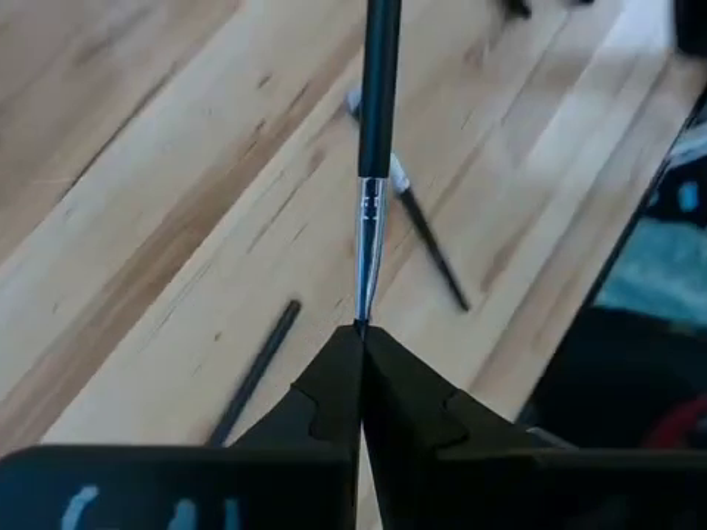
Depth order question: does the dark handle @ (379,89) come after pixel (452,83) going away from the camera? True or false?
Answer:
False
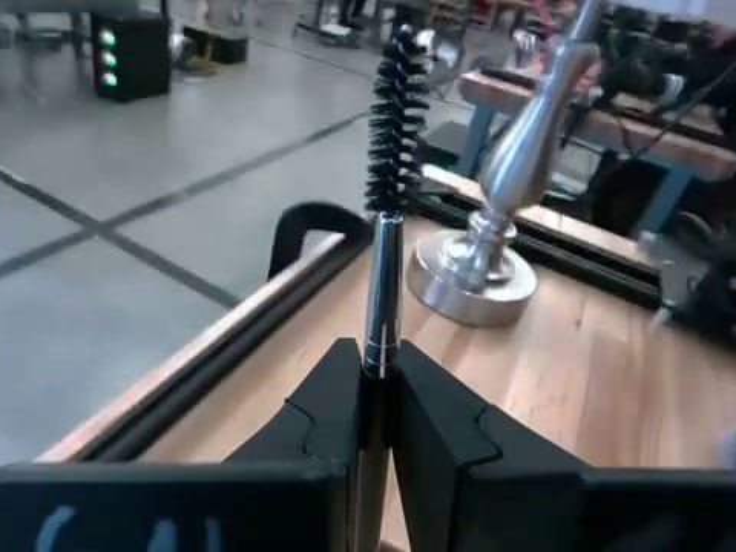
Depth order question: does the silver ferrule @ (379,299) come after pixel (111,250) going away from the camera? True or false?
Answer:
False
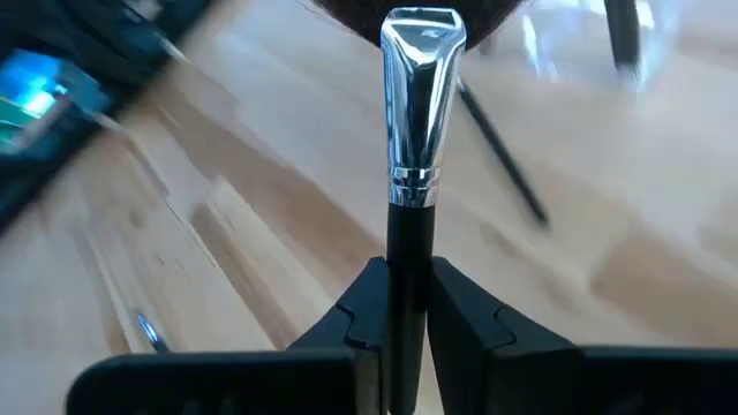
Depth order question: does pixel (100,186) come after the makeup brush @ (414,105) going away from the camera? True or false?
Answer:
True
